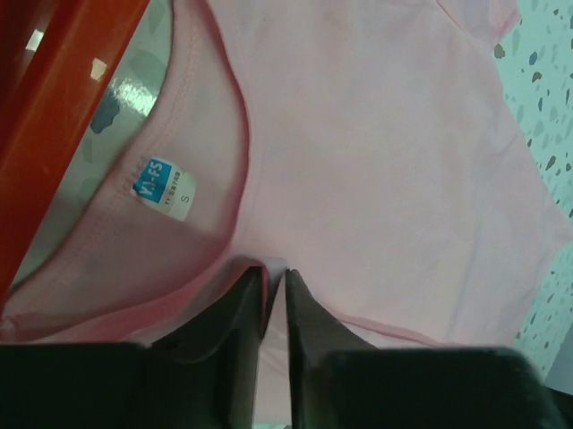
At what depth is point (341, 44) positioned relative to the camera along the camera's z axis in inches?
8.56

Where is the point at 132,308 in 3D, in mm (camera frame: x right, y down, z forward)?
(-85, 49, 184)

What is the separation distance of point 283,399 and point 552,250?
0.466 metres

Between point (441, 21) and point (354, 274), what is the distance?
0.205 meters

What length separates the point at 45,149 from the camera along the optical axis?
0.086m

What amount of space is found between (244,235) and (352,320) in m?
0.134

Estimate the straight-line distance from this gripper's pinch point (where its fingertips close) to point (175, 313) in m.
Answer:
0.080

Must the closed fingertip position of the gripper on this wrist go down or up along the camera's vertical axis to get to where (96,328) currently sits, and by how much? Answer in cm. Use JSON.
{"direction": "down", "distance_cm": 3.2}

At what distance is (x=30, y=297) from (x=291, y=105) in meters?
0.167

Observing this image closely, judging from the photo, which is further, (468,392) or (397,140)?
(397,140)

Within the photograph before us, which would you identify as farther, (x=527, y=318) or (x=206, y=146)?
(x=527, y=318)

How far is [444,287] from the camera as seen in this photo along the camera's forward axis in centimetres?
36.3

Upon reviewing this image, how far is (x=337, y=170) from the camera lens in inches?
9.53

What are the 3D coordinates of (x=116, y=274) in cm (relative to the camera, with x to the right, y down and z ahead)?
(-9.0, 2.9, 17.8)

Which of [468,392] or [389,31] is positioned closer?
[468,392]

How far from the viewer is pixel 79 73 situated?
0.281 ft

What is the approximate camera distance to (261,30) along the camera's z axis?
7.38 inches

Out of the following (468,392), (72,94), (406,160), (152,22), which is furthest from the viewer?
(406,160)

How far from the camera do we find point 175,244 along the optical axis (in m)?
0.191

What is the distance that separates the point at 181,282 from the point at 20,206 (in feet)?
0.390

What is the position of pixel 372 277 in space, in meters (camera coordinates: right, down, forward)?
(0.067, 0.050, 0.292)

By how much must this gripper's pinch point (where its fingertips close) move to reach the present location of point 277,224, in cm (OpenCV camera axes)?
(-0.1, -2.0, 7.7)

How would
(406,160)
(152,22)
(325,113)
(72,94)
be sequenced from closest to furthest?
(72,94) → (152,22) → (325,113) → (406,160)

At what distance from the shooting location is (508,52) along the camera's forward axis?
31.8cm

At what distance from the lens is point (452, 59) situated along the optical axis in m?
0.279

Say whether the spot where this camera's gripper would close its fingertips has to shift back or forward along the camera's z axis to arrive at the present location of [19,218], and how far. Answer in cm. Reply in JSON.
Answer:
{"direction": "back", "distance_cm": 6.1}

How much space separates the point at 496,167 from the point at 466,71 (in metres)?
0.118
